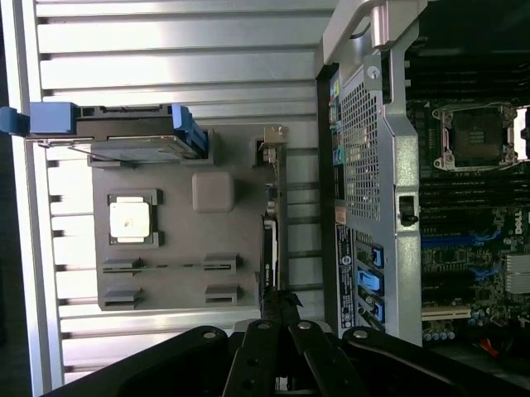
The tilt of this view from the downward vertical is 1 deg.
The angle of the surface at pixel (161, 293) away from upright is 86 deg.
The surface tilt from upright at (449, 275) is 90 deg.
